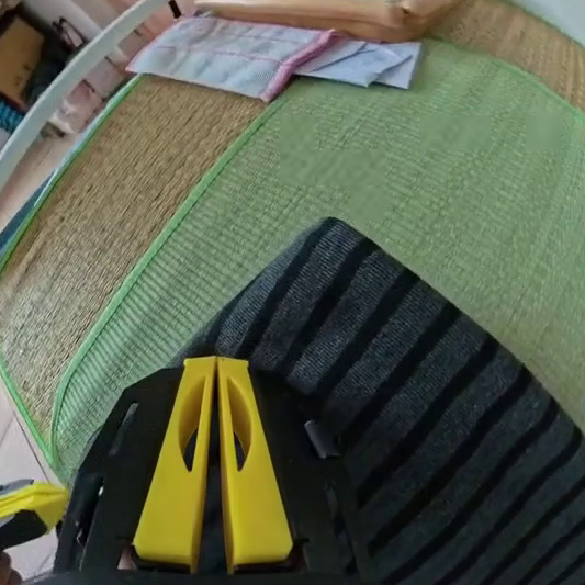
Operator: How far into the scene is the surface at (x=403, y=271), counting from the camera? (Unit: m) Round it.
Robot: 0.23
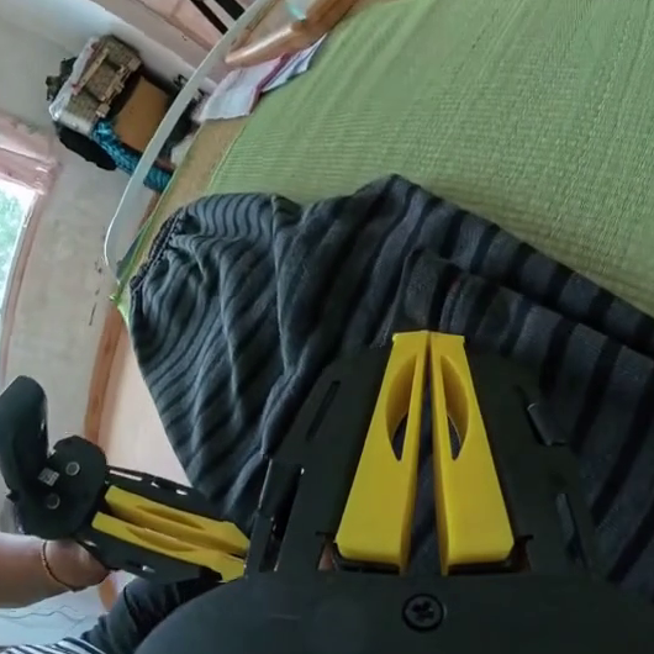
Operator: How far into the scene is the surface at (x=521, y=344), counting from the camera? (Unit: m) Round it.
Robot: 0.23
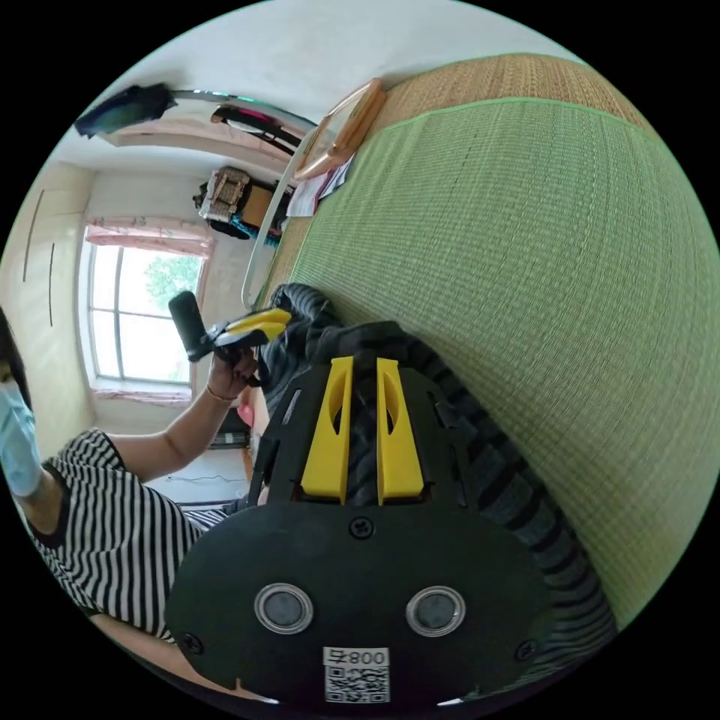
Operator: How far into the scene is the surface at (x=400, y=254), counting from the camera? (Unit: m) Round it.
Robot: 0.38
